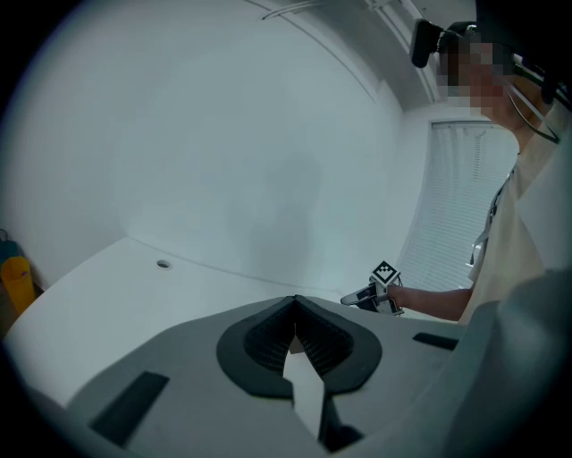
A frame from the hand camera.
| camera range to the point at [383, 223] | 37.3 inches. |
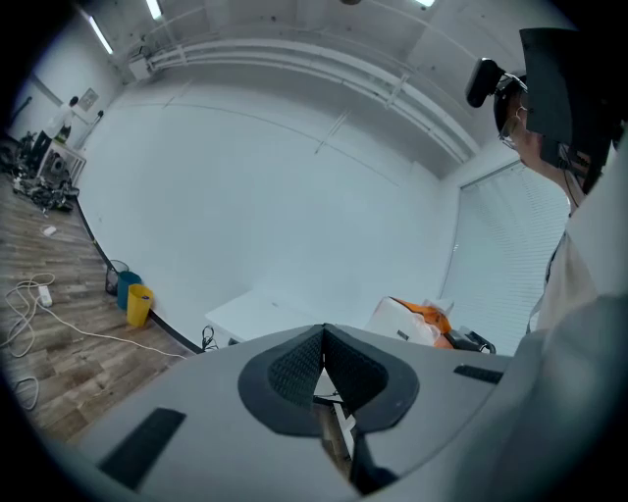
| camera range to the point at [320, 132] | 49.0 inches. |
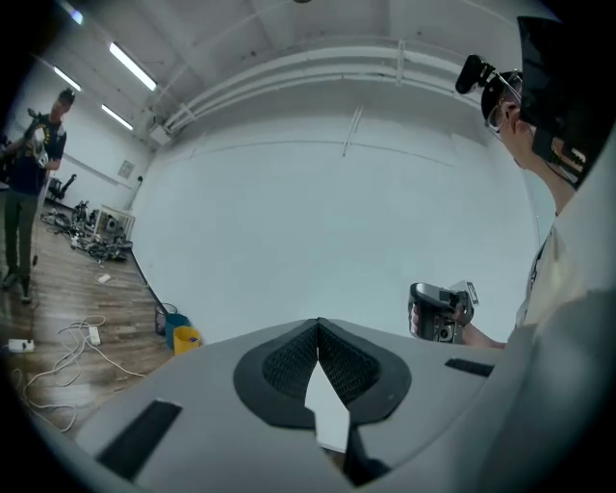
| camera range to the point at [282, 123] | 54.7 inches. |
